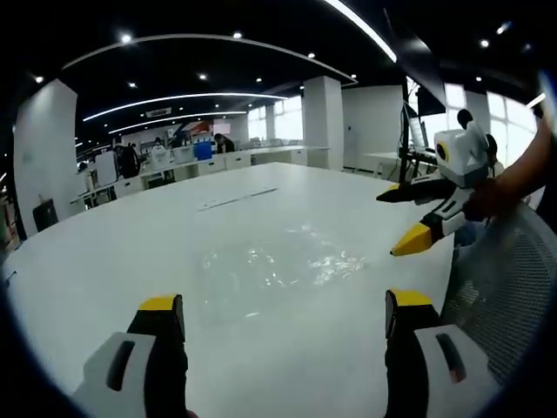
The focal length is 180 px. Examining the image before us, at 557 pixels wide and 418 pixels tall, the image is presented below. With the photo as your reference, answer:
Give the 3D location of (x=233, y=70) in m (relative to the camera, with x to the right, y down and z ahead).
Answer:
(-1.190, -3.318, 3.383)

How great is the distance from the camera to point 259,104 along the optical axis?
5.675m

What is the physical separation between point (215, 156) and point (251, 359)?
273.9 centimetres

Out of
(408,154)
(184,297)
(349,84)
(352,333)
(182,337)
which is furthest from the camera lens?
(349,84)

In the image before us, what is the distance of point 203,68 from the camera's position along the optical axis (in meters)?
2.978

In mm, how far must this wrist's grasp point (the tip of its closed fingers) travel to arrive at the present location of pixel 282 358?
90

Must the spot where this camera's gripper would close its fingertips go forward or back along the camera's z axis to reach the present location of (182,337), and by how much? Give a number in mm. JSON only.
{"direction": "back", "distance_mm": 60}

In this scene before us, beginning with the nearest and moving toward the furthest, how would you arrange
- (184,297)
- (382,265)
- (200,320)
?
1. (200,320)
2. (184,297)
3. (382,265)

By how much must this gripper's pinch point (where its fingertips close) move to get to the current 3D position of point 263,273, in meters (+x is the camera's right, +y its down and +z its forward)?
(-0.027, 0.041, 0.132)

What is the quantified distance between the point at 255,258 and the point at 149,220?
391 mm

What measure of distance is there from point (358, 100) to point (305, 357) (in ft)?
16.807

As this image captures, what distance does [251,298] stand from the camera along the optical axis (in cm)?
21.0

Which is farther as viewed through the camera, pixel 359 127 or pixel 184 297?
pixel 359 127

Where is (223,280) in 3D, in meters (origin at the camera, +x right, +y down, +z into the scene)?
(-0.085, 0.101, 0.239)

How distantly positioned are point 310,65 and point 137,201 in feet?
14.343

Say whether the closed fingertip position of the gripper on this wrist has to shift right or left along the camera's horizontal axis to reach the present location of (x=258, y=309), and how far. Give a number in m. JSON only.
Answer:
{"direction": "left", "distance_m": 0.027}

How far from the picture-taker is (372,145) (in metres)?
3.935

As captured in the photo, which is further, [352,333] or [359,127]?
[359,127]

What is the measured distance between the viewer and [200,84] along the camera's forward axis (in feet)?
12.251

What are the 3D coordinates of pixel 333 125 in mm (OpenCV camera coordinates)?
(1157, -1927, 3828)

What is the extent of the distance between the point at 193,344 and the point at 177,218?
39.4cm

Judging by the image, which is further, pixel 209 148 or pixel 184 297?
pixel 209 148

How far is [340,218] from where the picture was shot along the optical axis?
1.370 feet

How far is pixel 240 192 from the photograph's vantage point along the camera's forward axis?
2.168ft

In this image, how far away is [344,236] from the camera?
13.34 inches

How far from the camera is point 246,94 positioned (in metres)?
4.719

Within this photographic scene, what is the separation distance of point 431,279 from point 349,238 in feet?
0.570
